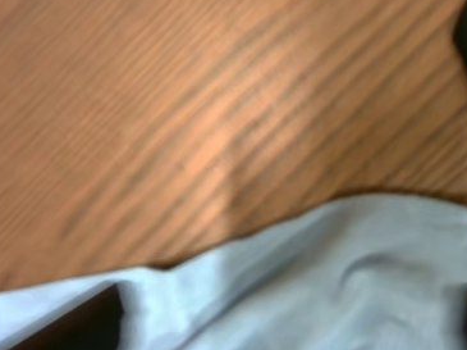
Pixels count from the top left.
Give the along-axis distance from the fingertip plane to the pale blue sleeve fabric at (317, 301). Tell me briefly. 76 mm from the fingertips.
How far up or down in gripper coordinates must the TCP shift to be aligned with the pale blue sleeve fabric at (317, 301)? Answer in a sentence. Shift 74 mm down.
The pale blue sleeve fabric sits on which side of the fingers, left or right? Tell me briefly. right
